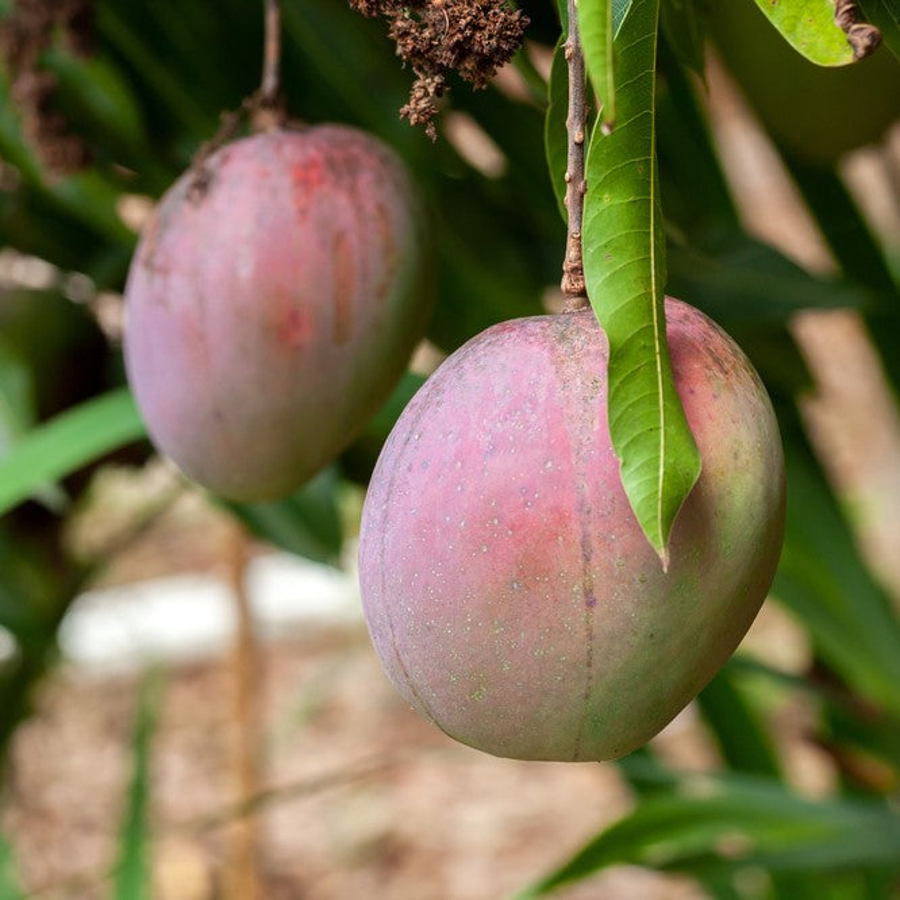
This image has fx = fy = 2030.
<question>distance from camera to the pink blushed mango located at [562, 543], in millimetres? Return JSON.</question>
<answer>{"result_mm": 444}</answer>
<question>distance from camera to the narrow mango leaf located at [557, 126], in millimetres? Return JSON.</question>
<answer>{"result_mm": 475}</answer>
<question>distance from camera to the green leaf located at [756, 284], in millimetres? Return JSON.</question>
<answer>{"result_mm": 741}</answer>
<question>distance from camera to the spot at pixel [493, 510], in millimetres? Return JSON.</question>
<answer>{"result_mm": 448}</answer>
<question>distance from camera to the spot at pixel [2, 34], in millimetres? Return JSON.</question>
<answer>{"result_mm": 650}</answer>
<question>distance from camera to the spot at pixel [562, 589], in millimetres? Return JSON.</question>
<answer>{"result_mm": 445}</answer>
